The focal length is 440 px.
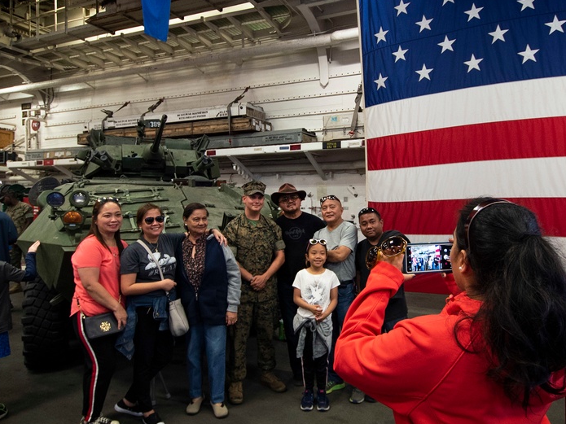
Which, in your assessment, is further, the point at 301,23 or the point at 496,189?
the point at 301,23

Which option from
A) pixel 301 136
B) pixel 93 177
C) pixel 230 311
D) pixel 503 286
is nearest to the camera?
pixel 503 286

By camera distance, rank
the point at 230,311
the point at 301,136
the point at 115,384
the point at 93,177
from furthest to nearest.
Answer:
the point at 301,136 > the point at 93,177 > the point at 115,384 > the point at 230,311

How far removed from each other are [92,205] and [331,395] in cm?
255

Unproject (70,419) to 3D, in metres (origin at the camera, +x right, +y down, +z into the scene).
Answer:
(-1.46, 1.44, 3.15)

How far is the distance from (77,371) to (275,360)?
178cm

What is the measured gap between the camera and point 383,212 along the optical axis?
4.58 meters

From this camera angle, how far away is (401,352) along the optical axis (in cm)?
92

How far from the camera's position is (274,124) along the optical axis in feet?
31.7

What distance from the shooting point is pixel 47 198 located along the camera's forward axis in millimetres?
3883

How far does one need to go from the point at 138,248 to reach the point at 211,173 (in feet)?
12.9

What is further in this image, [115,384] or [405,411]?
[115,384]

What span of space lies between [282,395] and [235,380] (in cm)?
39

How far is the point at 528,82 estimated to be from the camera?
12.5 feet

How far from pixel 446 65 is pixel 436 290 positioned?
2.14 meters

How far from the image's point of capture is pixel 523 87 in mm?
3834

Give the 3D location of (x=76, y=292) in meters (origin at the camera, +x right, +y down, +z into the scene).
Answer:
(-1.31, 0.51, 2.90)

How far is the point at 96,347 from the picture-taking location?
2827 millimetres

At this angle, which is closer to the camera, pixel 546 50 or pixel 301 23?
pixel 546 50

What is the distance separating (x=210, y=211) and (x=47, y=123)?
10757 mm

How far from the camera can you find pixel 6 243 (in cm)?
531

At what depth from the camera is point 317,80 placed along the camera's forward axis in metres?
9.18

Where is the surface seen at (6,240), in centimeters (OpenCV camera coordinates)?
(-318, 33, 528)
